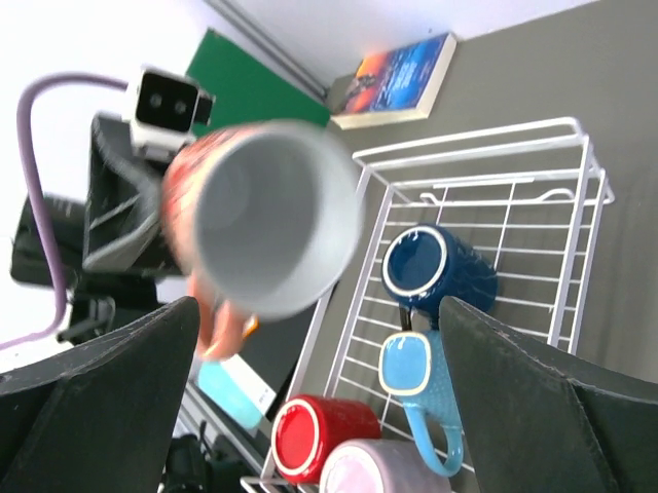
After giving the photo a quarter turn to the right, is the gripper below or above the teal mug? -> above
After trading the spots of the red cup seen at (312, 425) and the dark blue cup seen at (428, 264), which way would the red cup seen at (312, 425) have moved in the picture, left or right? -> right
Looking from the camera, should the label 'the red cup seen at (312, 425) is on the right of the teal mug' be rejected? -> yes
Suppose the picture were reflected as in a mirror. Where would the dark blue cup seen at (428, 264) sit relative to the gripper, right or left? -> left
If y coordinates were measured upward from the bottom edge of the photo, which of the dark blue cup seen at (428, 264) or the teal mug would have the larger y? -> the dark blue cup
